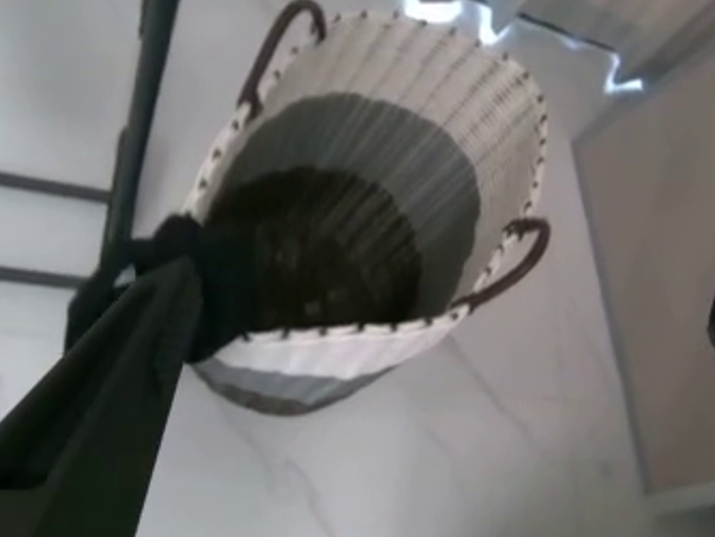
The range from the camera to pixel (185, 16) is 126 centimeters.
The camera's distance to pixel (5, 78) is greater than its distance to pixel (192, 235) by 49 centimeters.
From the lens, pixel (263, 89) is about 68 centimeters away.
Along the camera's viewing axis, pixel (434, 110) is 94 centimeters out.
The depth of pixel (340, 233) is 115 centimeters.
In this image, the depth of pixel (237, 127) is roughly 67 centimeters.
